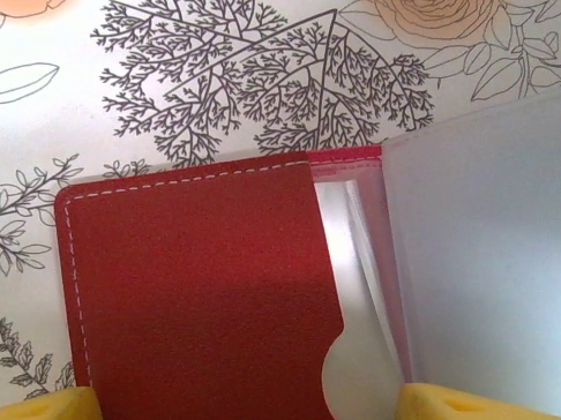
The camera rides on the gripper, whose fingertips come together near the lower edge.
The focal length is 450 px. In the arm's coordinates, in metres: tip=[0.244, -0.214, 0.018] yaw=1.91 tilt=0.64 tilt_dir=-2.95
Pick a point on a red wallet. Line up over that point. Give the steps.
Red wallet: pixel (204, 315)
Spot straight below the gripper: (247, 402)
Offset right in the picture ≈ -0.009 m
Offset up in the picture ≈ 0.019 m
Picture right, in the arm's axes = (cos(yaw), sin(yaw)) = (cos(1.91), sin(1.91)) = (-0.333, 0.943)
Picture up, in the arm's axes = (-sin(yaw), cos(yaw)) = (-0.943, -0.333)
Move = offset right * picture right + offset up * picture up = -0.009 * (-0.333, 0.943) + 0.019 * (-0.943, -0.333) = (-0.015, -0.015) m
Target = tip + move = (0.244, -0.214) + (-0.015, -0.015) = (0.229, -0.229) m
Length of the move = sqrt((-0.015)^2 + (-0.015)^2) = 0.021 m
Lined up to begin with (within 0.02 m)? 0.021 >= 0.02, so no
